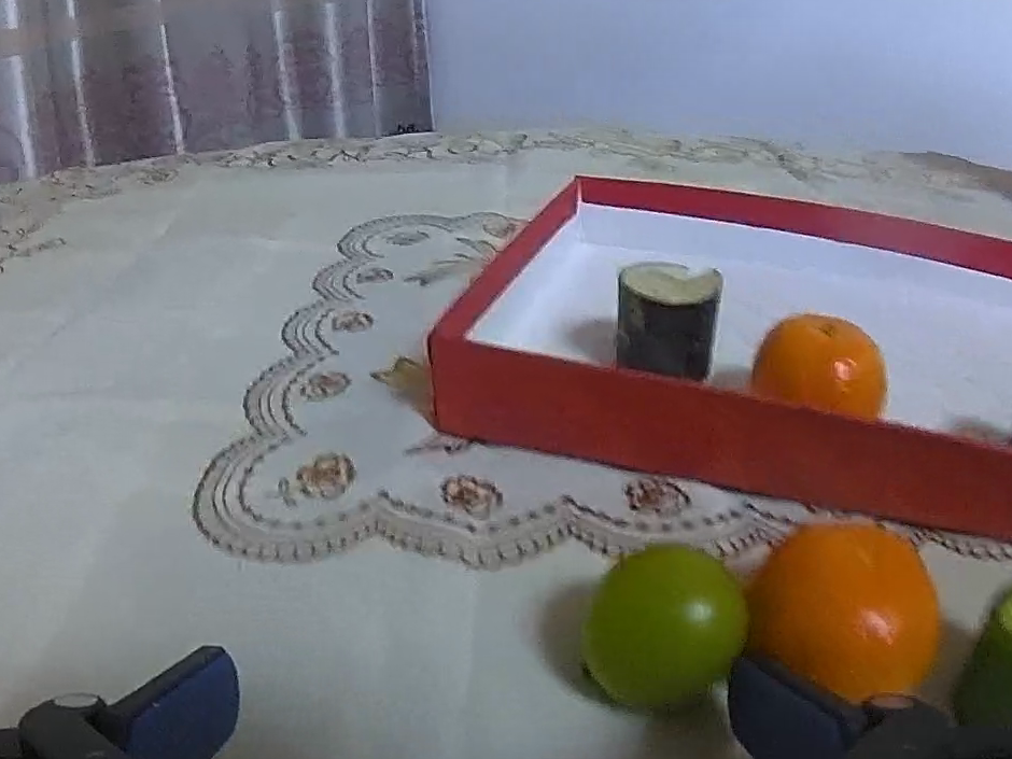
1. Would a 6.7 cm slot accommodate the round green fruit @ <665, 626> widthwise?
Yes.
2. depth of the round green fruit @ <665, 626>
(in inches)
About 5.8 in.
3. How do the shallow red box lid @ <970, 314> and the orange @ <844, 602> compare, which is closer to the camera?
Should be the orange.
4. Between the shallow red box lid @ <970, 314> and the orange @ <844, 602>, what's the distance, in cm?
About 24.8 cm.
